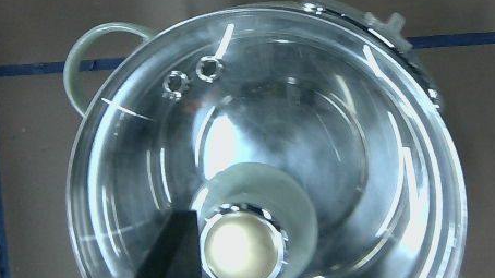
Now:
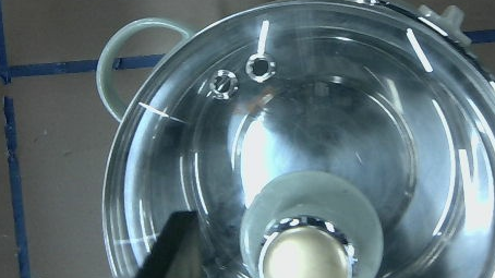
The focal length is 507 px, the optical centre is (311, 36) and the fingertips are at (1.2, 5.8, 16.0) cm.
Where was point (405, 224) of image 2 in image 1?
[357, 216]
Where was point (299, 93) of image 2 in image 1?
[257, 93]
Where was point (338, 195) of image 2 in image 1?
[277, 186]
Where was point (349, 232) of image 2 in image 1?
[284, 219]
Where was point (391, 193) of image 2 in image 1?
[344, 188]
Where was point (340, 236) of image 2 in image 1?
[275, 222]
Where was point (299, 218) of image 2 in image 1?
[239, 204]
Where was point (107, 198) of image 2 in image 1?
[71, 192]
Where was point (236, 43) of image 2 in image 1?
[190, 46]
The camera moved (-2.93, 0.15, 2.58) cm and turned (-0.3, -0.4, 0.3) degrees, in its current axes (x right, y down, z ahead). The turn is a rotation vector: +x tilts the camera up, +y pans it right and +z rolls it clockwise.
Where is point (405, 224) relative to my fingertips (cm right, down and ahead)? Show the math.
Match in image 1: (357, 216)
Lens distortion: small
Without the rotation = (357, 216) rotated by (0.3, 0.4, -0.3) degrees = (361, 213)
Shift in x = 361 − 405 = -44 px
Pixels from centre = 361 − 311 = 50 px
Depth = (focal length × move right − pixels from centre × move ahead) ÷ shift = (507 × (-2.93) − 50 × 2.58) ÷ (-44) = (-1485.51 − 129) ÷ (-44) = -1614.51 ÷ (-44) = 36.7 cm
Right of the camera = (x − centre x) × depth ÷ focal length = (405 − 311) × 36.7 ÷ 507 = 6.8 cm
Down from the camera = (y − centre y) × depth ÷ focal length = (224 − 36) × 36.7 ÷ 507 = 13.6 cm
Offset = (right, down, depth) − fingertips = (6.8, 13.6, 36.7) − (1.2, 5.8, 16.0) = (5.6, 7.8, 20.7) cm
Is that point where the fingertips would close? no
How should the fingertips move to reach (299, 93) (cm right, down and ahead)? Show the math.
Match in image 1: (257, 93)
Lens distortion: small
Without the rotation = (257, 93) rotated by (0.3, 0.4, -0.3) degrees = (261, 91)
Shift in x = 261 − 299 = -38 px
Pixels from centre = 261 − 311 = -50 px
Depth = (focal length × move right − pixels from centre × move ahead) ÷ shift = (507 × (-2.93) − (-50) × 2.58) ÷ (-38) = (-1485.51 − (-129)) ÷ (-38) = -1356.51 ÷ (-38) = 35.7 cm
Right of the camera = (x − centre x) × depth ÷ focal length = (299 − 311) × 35.7 ÷ 507 = -0.8 cm
Down from the camera = (y − centre y) × depth ÷ focal length = (93 − 36) × 35.7 ÷ 507 = 4.0 cm
Offset = (right, down, depth) − fingertips = (-0.8, 4.0, 35.7) − (1.2, 5.8, 16.0) = (-2.0, -1.8, 19.7) cm
Is that point where the fingertips would close? no
